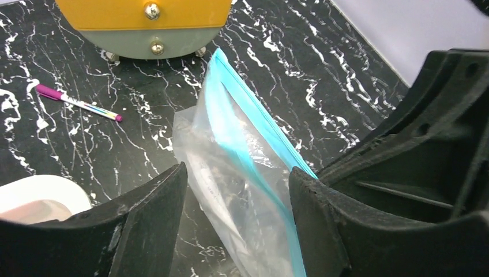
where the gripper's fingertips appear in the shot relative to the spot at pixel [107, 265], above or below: above
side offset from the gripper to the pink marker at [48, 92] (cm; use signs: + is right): -31
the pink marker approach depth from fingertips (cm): 23
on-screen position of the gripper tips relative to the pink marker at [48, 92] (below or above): below
